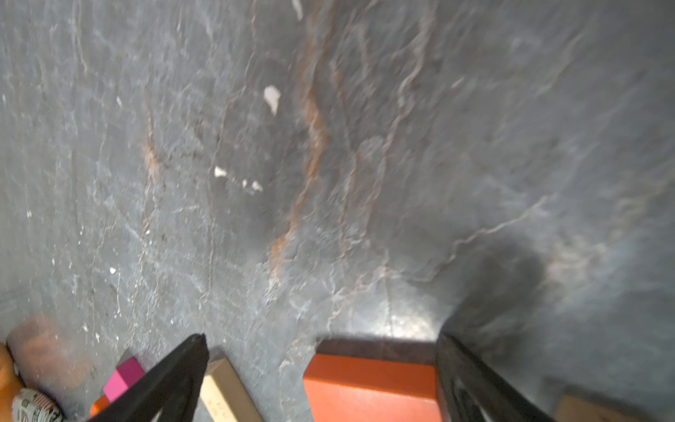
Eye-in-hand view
- Estimate the depth separation of point <68, 229> relative to point <432, 75>.
- 14.2 cm
- Ranking point <320, 138> and point <85, 67> by distance from the camera, which comes out farther?
- Point <85, 67>
- how far past point <166, 404> is point <220, 113>, depth-wise
- 4.4 cm
